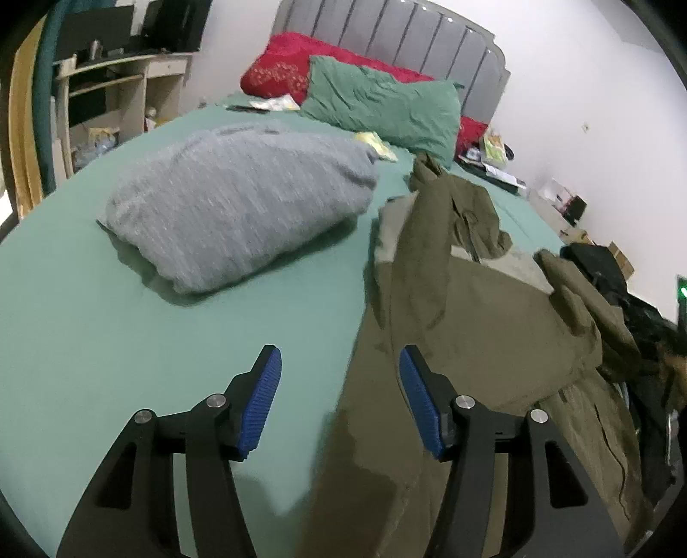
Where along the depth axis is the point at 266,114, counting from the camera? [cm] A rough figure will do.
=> around 76 centimeters
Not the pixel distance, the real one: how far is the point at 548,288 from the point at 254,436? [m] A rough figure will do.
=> around 0.52 meters
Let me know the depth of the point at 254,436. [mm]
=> around 71 millimeters
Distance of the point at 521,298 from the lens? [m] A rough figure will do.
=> around 0.34 meters
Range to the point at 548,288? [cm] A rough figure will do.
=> around 39 centimeters
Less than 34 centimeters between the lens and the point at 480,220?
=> no
